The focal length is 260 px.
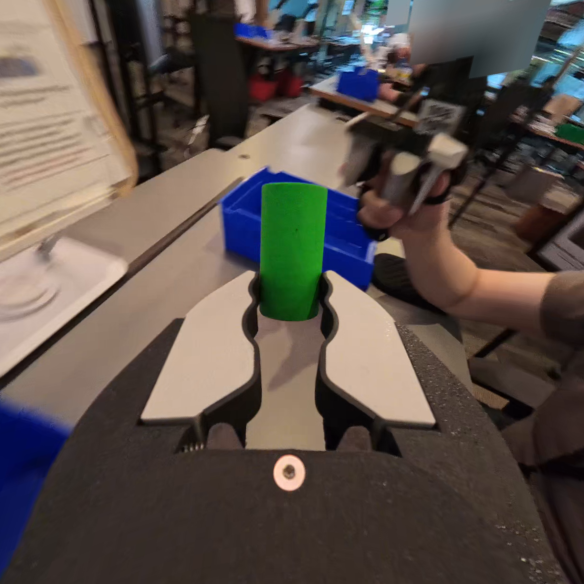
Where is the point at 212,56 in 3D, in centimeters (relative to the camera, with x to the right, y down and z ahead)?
(-35.0, -103.9, 113.9)

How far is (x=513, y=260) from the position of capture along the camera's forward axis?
2.29 meters

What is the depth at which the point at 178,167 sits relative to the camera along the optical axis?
27.40 inches

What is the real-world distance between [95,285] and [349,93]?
1995 mm

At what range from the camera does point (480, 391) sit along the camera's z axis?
121.7cm

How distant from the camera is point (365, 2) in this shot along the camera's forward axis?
4.72m

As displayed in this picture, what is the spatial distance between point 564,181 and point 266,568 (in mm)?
6402

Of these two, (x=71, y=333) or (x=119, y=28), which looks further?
(x=119, y=28)

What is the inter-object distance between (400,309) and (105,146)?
52.9 cm

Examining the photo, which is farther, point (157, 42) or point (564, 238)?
point (157, 42)

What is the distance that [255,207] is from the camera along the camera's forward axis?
23.73 inches

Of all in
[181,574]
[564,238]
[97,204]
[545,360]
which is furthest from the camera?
[545,360]

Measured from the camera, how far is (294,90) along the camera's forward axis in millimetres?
4597

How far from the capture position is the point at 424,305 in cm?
52.8

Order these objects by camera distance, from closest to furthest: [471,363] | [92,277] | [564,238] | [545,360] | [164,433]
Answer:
[164,433]
[92,277]
[471,363]
[564,238]
[545,360]

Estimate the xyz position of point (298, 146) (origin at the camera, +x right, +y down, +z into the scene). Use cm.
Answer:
(2.7, -61.9, 109.9)

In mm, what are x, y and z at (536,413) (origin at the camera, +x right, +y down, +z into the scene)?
(406, 201, 433)

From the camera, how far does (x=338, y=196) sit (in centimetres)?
57.5

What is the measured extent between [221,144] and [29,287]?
1.01 metres

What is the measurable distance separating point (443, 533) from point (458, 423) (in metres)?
0.03

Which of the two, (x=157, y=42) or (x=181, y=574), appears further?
(x=157, y=42)

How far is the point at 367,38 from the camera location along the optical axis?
1871 mm

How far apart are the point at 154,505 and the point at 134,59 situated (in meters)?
3.45
